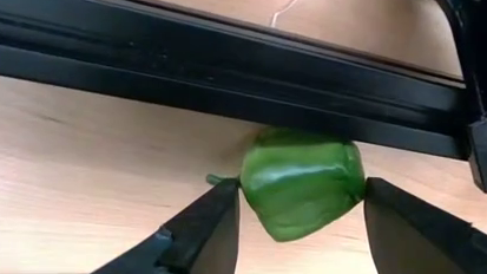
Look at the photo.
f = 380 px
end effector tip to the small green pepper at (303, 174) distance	0.01 m.
